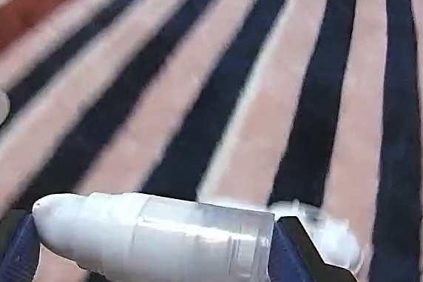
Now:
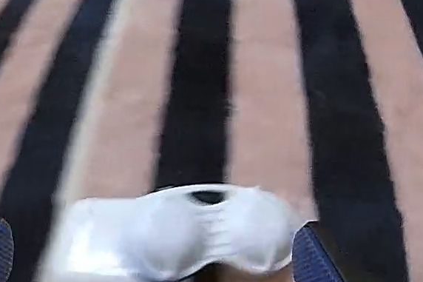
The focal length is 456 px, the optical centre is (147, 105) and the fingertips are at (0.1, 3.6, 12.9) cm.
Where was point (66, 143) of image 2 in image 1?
[208, 160]
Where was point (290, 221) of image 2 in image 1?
[358, 252]
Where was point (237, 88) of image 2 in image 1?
[336, 160]
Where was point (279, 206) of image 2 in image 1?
[352, 243]
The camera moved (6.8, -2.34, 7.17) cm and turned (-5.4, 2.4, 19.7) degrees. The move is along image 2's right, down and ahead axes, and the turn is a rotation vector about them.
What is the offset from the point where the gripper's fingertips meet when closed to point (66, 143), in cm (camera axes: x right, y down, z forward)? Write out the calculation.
In image 1: (208, 160)
Lens distortion: small
With the camera's turn undone = (208, 160) rotated by (5.4, -2.4, -19.7) degrees = (196, 97)
Parallax in x = 196 − 66 = 130 px
Pixels from centre = 196 − 147 = 49 px
Depth = (focal length × move right − pixels from centre × move ahead) / parallax = (456 × 6.8 − 49 × 7.17) / 130 = (3100.8 − 351.33) / 130 = 2749.47 / 130 = 21.1 cm
Right of the camera = (x − centre x) × depth / focal length = (66 − 147) × 21.1 / 456 = -3.7 cm
Down from the camera = (y − centre y) × depth / focal length = (143 − 105) × 21.1 / 456 = 1.8 cm
Offset = (right, down, depth) − fingertips = (-3.7, 1.8, 21.1) − (0.1, 3.6, 12.9) = (-3.8, -1.8, 8.2) cm
Would closing now pinch that exact spot? no
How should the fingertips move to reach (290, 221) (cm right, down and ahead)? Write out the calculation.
In image 1: (358, 252)
Lens distortion: significant, but it mostly cancels in the depth
With the camera's turn undone = (358, 252) rotated by (5.4, -2.4, -19.7) degrees = (360, 132)
Parallax in y = 132 − 221 = -89 px
Pixels from centre = 132 − 105 = 27 px
Depth = (focal length × move down − pixels from centre × move ahead) / parallax = (456 × (-2.34) − 27 × 7.17) / (-89) = (-1067.04 − 193.59) / (-89) = -1260.63 / (-89) = 14.2 cm
Right of the camera ≈ 4.7 cm
Down from the camera ≈ 3.8 cm
Offset = (right, down, depth) − fingertips = (4.7, 3.8, 14.2) − (0.1, 3.6, 12.9) = (4.6, 0.2, 1.3) cm
Would closing now pinch that exact spot? maybe
